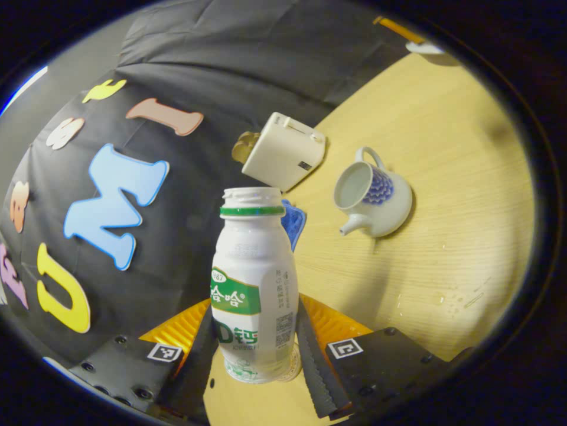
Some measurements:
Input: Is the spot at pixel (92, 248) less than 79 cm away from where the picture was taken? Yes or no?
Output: Yes
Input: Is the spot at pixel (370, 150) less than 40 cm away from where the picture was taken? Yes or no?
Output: Yes
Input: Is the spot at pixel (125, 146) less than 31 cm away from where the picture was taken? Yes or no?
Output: No
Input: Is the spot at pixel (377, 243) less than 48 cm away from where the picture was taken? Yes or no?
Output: Yes
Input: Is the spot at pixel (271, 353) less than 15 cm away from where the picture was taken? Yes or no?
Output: Yes
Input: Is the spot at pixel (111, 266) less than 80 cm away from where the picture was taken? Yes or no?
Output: Yes
